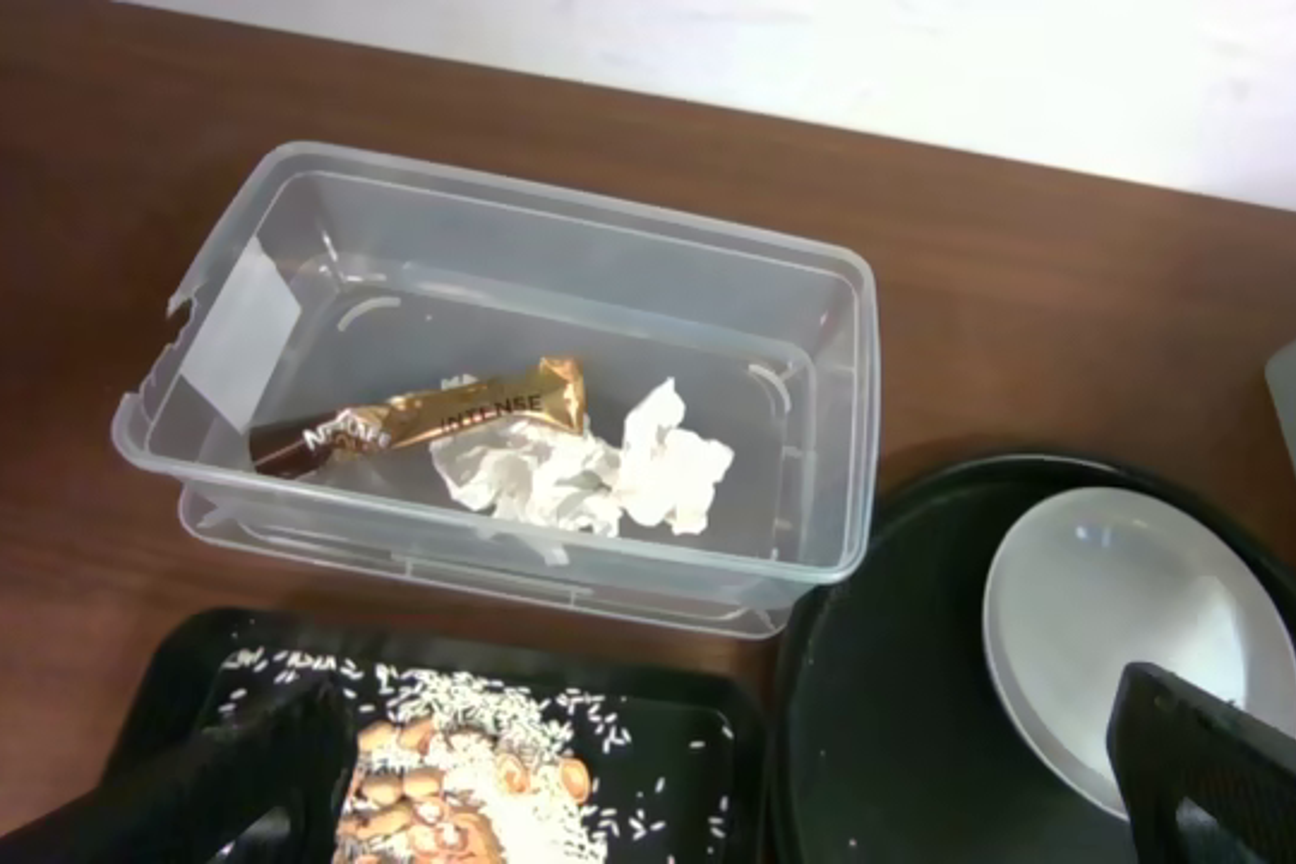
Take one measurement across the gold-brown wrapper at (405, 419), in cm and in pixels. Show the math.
True size ≈ 16.4 cm
Edges: (251, 443), (583, 392)
Size in pixels = √((583 - 251)² + (443 - 392)²) = 336 px
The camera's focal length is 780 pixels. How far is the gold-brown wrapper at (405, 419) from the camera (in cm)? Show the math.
Distance = focal length × true size / size in pixels = 780 × 16.4 / 336 = 38.1 cm
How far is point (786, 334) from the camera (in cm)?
48.6
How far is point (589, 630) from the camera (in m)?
0.406
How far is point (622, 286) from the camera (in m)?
0.469
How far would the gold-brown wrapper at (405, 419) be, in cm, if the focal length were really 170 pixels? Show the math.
Distance = focal length × true size / size in pixels = 170 × 16.4 / 336 = 8.3 cm
